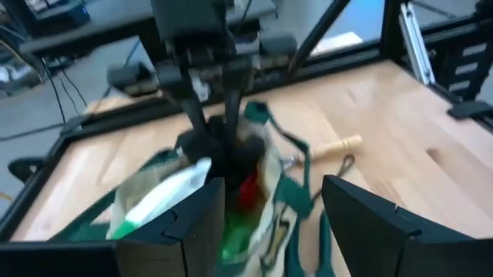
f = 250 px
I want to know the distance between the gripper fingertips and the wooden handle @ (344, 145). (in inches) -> About 10.9 in from the wooden handle @ (344, 145).
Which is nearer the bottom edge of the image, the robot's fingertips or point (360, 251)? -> Point (360, 251) is closer to the bottom edge than the robot's fingertips.
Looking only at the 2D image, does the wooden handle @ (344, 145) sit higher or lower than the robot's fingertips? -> The wooden handle @ (344, 145) is higher in the 2D image.
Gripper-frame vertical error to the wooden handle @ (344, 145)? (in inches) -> It's 2.9 in down in the gripper's frame.
